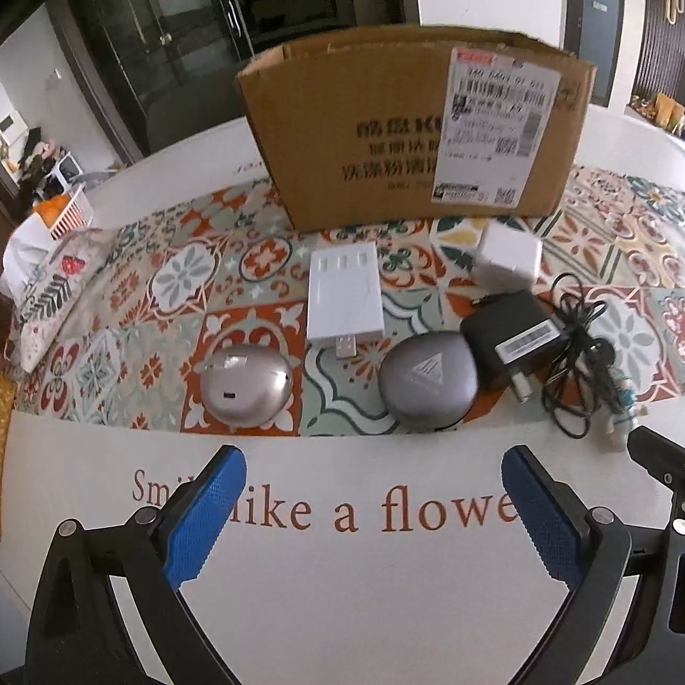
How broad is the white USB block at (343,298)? About 1.9 in.
